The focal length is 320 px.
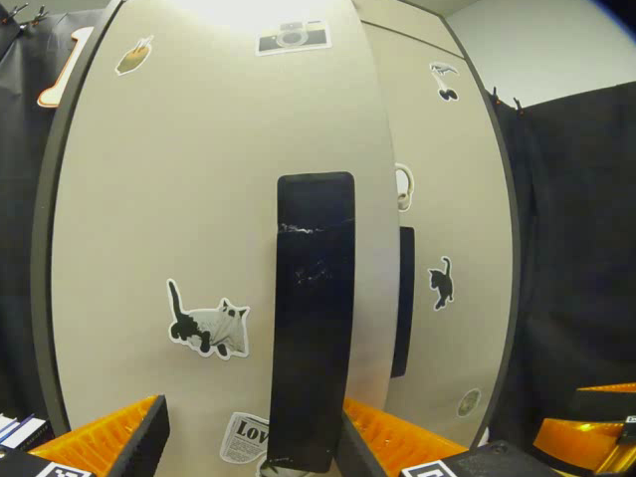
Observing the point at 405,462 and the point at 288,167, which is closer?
the point at 405,462

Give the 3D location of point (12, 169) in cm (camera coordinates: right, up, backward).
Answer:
(-60.9, 18.5, -41.3)

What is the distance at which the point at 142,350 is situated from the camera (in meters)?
0.144

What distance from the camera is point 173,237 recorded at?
0.496 ft

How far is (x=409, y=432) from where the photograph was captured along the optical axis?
0.325ft

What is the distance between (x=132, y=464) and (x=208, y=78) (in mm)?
220

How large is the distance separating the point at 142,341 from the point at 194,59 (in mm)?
201

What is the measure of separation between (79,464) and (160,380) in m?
0.090

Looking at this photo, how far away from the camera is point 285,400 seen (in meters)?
0.109

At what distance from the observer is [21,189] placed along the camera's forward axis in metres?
0.424

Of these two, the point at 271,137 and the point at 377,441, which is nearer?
the point at 377,441

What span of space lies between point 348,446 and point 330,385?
0.030 metres

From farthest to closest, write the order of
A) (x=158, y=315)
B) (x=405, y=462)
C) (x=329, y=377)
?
1. (x=158, y=315)
2. (x=329, y=377)
3. (x=405, y=462)

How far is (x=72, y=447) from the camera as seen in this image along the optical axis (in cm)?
5.9

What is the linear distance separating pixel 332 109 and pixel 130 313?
0.165 meters

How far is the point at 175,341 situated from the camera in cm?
14.3

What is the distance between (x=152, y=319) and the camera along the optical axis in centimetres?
14.6

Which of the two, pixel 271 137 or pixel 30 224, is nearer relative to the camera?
pixel 271 137

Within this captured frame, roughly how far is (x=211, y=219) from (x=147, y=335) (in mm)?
80

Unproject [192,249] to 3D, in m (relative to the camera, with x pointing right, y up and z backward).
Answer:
(-0.062, -0.006, -0.149)

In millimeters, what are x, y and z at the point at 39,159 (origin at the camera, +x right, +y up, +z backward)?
(-551, 204, -446)

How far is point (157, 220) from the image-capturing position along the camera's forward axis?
153 millimetres

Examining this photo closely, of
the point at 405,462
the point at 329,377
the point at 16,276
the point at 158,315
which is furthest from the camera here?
the point at 16,276
